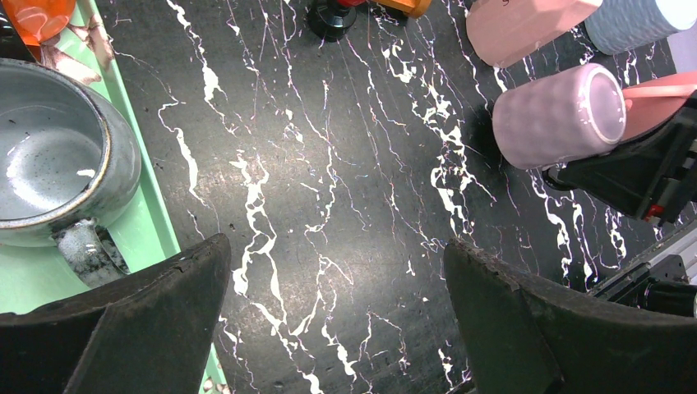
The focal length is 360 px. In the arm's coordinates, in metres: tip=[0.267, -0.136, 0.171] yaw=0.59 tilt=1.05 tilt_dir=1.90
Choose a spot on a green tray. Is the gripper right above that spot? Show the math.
Green tray: at (39, 281)
Going straight down, the gripper lands at: (261, 242)
Offset right in the picture ≈ -0.144 m
Offset up in the picture ≈ -0.026 m
Picture right, in the arm's axes = (cos(yaw), sin(yaw)) = (cos(0.59), sin(0.59)) = (0.831, 0.556)
Picture up, in the arm's axes = (-sin(yaw), cos(yaw)) = (-0.556, 0.831)
Move = offset right × picture right + offset up × picture up = -0.144 × (0.831, 0.556) + (-0.026) × (-0.556, 0.831) = (-0.105, -0.102) m
Target = tip + move = (0.267, -0.136) + (-0.105, -0.102) = (0.162, -0.238) m
Length of the move = √((-0.105)² + (-0.102)²) = 0.146 m
Lined up (within 0.02 m)? 0.146 ≥ 0.02, so no
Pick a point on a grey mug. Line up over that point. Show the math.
Grey mug: at (68, 145)
Going straight down, the gripper lands at: (261, 242)
Offset right in the picture ≈ -0.132 m
Offset up in the picture ≈ 0.063 m
Picture right, in the arm's axes = (cos(yaw), sin(yaw)) = (cos(0.59), sin(0.59)) = (0.831, 0.556)
Picture up, in the arm's axes = (-sin(yaw), cos(yaw)) = (-0.556, 0.831)
Move = offset right × picture right + offset up × picture up = -0.132 × (0.831, 0.556) + 0.063 × (-0.556, 0.831) = (-0.145, -0.021) m
Target = tip + move = (0.267, -0.136) + (-0.145, -0.021) = (0.122, -0.157) m
Length of the move = √((-0.145)² + (-0.021)²) = 0.147 m
Lined up before the move (within 0.02 m)? 0.147 ≥ 0.02, so no
